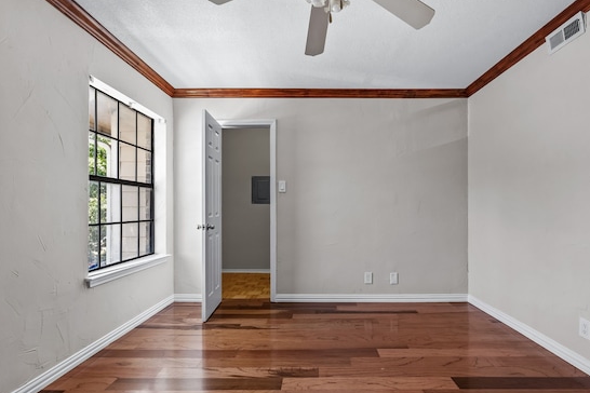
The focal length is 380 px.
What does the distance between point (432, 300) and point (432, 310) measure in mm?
327

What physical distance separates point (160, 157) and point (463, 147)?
3.22 metres

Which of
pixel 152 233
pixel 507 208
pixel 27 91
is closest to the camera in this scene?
pixel 27 91

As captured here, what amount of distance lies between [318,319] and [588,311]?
204cm

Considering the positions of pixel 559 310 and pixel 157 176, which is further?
pixel 157 176

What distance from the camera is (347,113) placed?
4.09m

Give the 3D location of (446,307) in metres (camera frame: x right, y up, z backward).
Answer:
(1.56, -1.14, -3.77)

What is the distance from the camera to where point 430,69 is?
11.4 feet

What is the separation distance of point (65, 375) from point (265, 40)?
2.63 meters

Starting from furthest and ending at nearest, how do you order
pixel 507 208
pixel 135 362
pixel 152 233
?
pixel 152 233 > pixel 507 208 > pixel 135 362

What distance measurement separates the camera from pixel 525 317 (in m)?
2.91

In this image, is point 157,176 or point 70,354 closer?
point 70,354

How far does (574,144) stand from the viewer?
7.82 ft

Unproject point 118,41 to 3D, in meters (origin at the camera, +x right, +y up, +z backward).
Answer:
(-1.34, 1.18, -2.98)

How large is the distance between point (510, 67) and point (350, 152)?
1.65 metres

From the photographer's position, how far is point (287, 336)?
299 cm

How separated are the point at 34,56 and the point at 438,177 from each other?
3566mm

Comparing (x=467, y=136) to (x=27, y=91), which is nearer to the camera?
(x=27, y=91)

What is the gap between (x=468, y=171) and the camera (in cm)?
401

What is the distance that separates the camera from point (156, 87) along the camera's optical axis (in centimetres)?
379

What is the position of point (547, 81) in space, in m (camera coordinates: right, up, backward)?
(1.83, 0.83, -2.68)

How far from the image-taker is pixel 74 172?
2532mm

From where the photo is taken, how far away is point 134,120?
11.8 ft
